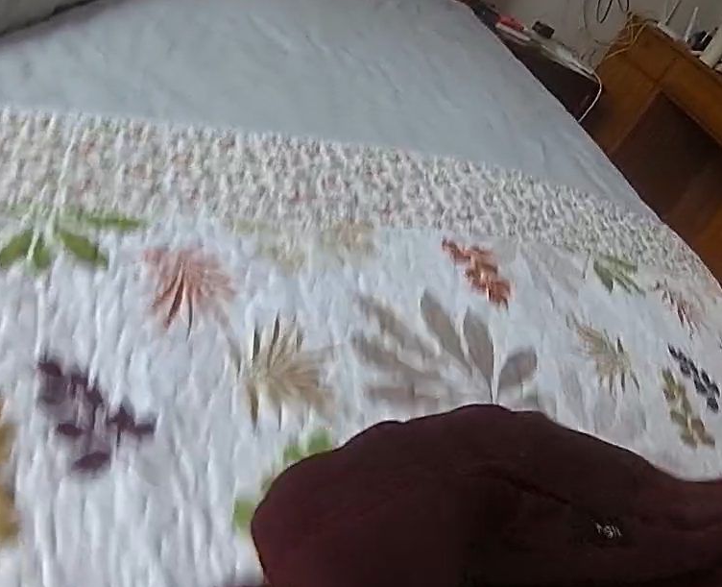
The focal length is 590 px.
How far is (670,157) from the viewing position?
200.8 centimetres

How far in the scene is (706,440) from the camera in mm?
521

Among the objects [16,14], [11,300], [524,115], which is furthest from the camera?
[524,115]

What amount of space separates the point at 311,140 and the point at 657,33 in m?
1.891

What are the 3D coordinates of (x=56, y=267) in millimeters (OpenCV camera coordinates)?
(-220, -27, 390)

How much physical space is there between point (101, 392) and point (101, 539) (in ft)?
0.322

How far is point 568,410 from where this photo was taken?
467mm

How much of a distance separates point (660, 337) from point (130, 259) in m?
0.558

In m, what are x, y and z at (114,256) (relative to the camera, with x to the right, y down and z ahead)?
(-0.185, -0.033, 0.422)

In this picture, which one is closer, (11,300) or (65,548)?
(65,548)

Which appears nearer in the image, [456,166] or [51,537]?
[51,537]

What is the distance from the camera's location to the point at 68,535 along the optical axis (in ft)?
0.830

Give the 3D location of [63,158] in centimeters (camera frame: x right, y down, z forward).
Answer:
(-26.9, -13.3, 48.6)

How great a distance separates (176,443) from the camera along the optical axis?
326 mm

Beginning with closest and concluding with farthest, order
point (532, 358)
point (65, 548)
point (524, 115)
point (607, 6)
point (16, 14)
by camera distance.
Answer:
point (65, 548), point (532, 358), point (16, 14), point (524, 115), point (607, 6)

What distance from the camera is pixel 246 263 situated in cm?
46.8

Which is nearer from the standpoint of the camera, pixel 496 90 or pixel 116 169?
pixel 116 169

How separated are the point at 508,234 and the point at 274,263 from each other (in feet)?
0.966

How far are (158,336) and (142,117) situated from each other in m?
0.314

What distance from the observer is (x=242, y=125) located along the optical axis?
2.090 ft

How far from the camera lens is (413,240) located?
0.575 meters

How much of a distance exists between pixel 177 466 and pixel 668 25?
248.9cm

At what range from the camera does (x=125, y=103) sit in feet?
1.953
